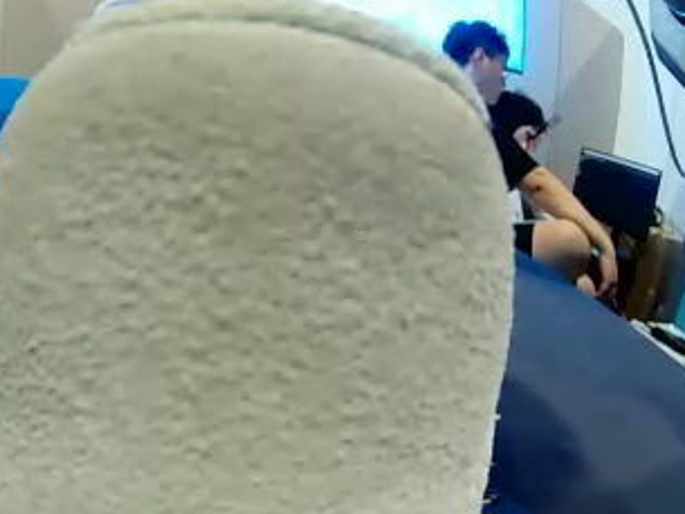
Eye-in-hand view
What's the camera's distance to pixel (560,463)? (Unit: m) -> 0.187 m
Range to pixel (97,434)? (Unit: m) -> 0.039 m
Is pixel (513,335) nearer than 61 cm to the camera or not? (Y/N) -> Y
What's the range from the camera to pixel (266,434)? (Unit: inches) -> 1.7 in
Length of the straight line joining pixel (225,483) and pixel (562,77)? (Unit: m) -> 2.844 m
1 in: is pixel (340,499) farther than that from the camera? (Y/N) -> Y
